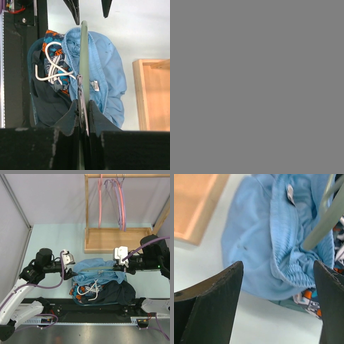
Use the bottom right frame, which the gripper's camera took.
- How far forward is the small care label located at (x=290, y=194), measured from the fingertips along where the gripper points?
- 6.5 in or so.
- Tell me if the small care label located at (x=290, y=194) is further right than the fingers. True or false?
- true
